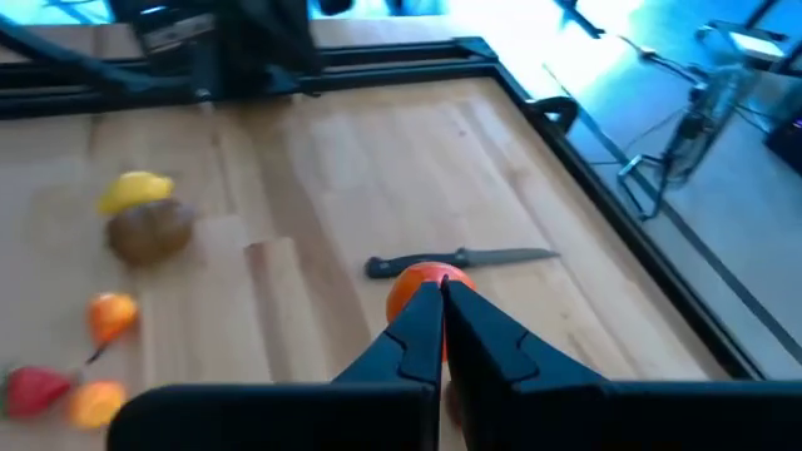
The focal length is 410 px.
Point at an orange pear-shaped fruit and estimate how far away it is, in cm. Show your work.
Location: (113, 306)
Opposite edges: (112, 293), (112, 340)
Apparent span = 340 - 293 = 47 px
True span: about 3.6 cm
Depth = focal length * true span / apparent span = 410 * 3.6 / 47 = 31.4 cm
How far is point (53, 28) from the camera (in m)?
0.513
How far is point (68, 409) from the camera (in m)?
0.266
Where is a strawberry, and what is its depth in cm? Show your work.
Location: (34, 386)
Opposite edges: (38, 367), (38, 414)
Apparent span = 414 - 367 = 47 px
True span: about 3.0 cm
Depth = focal length * true span / apparent span = 410 * 3.0 / 47 = 26.2 cm
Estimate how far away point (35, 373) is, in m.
0.272
